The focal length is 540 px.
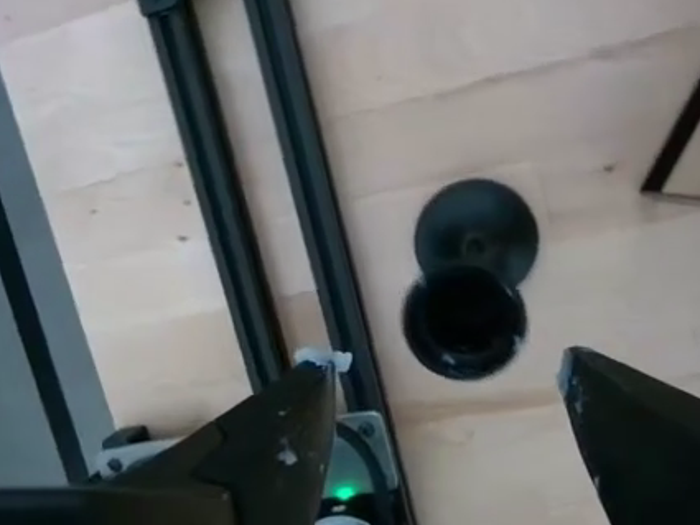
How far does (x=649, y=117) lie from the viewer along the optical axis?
0.260 metres

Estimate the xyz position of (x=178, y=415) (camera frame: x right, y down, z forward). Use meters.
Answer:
(-0.114, 0.103, 0.366)

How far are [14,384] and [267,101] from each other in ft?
5.044

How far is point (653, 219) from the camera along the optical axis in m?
0.268

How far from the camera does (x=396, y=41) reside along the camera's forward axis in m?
0.285

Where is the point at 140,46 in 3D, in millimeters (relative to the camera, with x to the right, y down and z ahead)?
(-121, -126, 324)

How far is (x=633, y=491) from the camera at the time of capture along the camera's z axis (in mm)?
76

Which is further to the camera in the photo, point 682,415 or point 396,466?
point 396,466

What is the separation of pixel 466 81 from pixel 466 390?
176mm

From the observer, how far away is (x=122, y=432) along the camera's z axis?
1.187 ft

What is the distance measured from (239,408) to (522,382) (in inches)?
10.13

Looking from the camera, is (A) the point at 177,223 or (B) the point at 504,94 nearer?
(B) the point at 504,94

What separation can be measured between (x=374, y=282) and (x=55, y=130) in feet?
0.729

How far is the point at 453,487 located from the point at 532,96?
0.237m

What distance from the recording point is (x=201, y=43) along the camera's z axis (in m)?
0.312

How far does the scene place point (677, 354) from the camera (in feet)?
0.911

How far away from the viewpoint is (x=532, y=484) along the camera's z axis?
314 mm

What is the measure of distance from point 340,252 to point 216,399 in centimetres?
13.5

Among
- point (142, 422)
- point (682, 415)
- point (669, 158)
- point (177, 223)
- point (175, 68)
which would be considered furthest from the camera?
point (142, 422)

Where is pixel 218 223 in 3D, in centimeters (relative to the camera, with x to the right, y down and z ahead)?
(-7.6, -2.3, 31.9)

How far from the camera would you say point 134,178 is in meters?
0.342

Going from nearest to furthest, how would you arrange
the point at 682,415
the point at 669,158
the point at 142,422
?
the point at 682,415 < the point at 669,158 < the point at 142,422

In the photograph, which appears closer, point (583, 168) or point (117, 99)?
point (583, 168)
